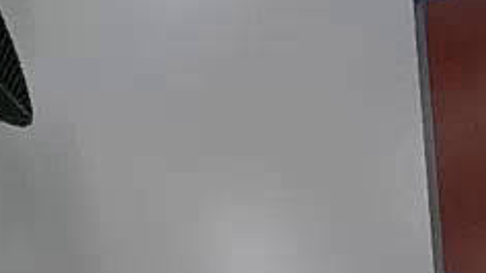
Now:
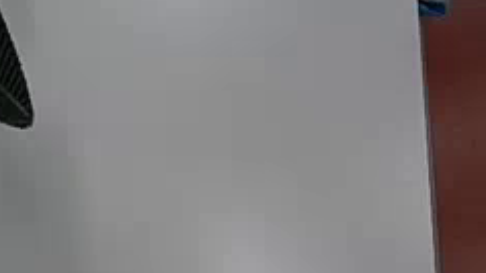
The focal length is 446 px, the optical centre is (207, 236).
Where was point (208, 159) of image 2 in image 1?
[193, 121]
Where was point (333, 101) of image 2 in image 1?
[321, 66]
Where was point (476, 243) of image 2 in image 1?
[480, 228]
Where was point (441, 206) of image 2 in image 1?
[444, 191]
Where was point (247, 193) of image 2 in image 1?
[234, 157]
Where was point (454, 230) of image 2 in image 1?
[457, 215]
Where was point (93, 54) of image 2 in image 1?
[72, 11]
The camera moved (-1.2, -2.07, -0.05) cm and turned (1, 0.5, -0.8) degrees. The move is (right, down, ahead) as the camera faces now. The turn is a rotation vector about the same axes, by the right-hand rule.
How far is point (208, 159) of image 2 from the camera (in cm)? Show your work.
Match in image 1: (193, 121)
Lens distortion: small
Corrected for the turn = (193, 121) rotated by (-1, -0.5, 0.8) degrees = (191, 129)
Shift in y = 129 − 159 = -30 px
Pixels from centre = 129 − 236 = -107 px
Depth = (focal length × move down − pixels from centre × move ahead) ÷ shift = (446 × (-2.07) − (-107) × (-0.05)) ÷ (-30) = (-923.22 − 5.35) ÷ (-30) = -928.57 ÷ (-30) = 31.0 cm
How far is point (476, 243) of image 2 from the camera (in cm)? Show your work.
Match in image 1: (480, 228)
Lens distortion: small
Corrected for the turn = (480, 228) rotated by (-1, -0.5, 0.8) degrees = (475, 240)
Shift in y = 240 − 243 = -3 px, too small to triangulate
Depth ≈ 242.7 cm
